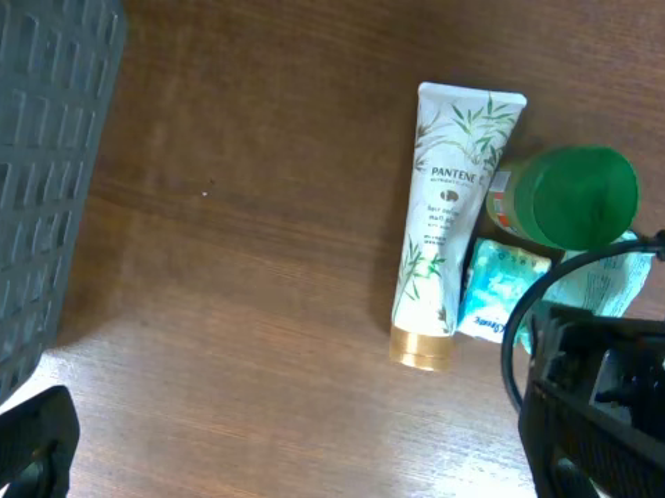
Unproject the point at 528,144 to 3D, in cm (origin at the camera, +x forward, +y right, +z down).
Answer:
(36.1, 15.2, -8.2)

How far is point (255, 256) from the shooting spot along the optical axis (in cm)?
37.1

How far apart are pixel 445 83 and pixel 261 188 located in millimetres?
165

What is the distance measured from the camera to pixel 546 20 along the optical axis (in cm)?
34.7

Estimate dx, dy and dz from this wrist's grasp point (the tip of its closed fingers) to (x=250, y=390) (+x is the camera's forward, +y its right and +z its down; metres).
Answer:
(0.293, -0.065, 0.090)

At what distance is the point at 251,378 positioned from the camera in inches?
15.22

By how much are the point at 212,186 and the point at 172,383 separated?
17.7cm

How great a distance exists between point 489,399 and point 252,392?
20.4cm

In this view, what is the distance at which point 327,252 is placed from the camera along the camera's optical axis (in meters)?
0.37

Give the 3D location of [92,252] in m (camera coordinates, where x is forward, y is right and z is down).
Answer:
(0.366, -0.203, 0.003)

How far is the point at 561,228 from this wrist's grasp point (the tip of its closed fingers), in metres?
0.25

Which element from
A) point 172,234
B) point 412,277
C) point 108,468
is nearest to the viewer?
point 412,277

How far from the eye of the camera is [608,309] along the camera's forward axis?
344 mm

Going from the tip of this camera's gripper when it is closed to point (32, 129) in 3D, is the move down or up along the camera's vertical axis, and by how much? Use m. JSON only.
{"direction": "up", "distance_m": 0.100}

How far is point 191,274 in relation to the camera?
372 mm

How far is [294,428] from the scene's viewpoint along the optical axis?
1.293 ft

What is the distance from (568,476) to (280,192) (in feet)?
1.00

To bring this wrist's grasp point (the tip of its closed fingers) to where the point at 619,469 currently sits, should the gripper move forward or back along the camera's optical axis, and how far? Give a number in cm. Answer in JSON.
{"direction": "back", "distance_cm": 2.5}

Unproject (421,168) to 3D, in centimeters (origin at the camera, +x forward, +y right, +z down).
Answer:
(33.8, 6.5, -6.0)

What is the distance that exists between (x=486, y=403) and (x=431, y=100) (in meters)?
0.26

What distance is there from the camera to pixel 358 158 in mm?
361

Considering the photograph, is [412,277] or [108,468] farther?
[108,468]

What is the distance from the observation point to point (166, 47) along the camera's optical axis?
344 mm

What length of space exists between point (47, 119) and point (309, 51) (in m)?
0.19

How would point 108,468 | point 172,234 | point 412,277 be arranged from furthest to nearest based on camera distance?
point 108,468 → point 172,234 → point 412,277

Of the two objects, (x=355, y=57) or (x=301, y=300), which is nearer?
(x=355, y=57)
